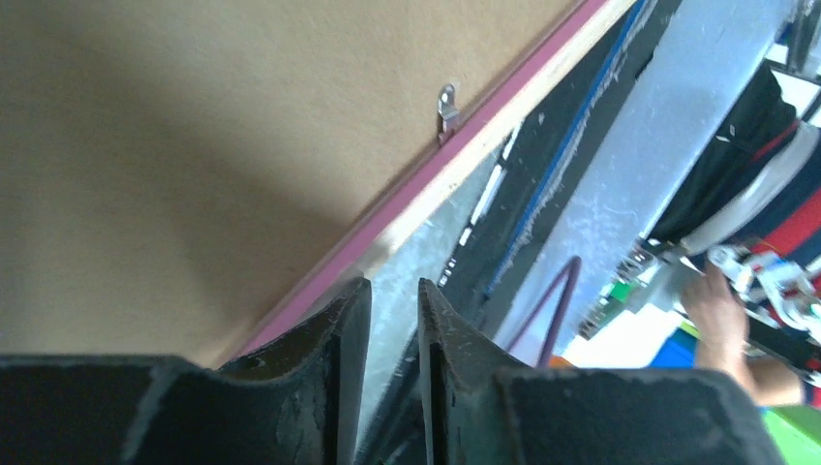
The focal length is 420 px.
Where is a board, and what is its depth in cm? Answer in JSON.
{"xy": [218, 128], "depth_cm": 9.8}
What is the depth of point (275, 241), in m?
0.13
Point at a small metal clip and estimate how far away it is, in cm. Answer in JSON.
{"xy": [448, 113], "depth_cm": 15.1}
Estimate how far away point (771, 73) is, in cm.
79.8
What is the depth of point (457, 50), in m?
0.14
